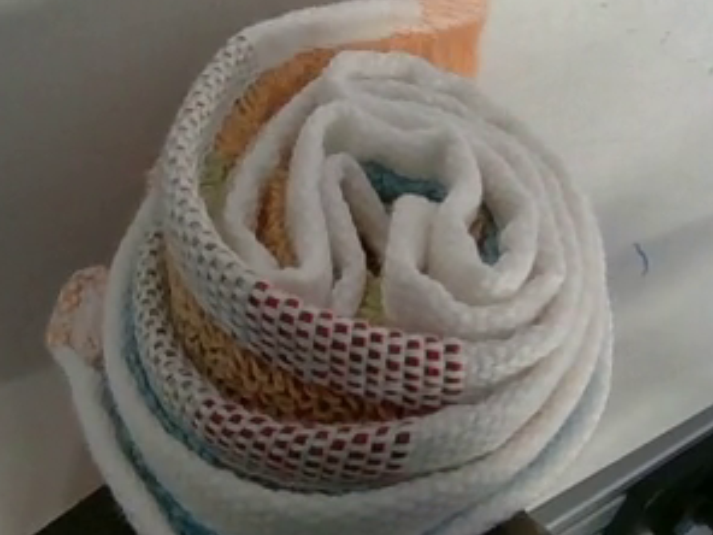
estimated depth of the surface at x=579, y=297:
3.6 inches
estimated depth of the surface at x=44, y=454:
6.4 inches
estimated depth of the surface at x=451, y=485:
3.2 inches
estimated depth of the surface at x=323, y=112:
3.8 inches
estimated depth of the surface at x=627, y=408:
14.6 inches
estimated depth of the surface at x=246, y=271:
3.0 inches
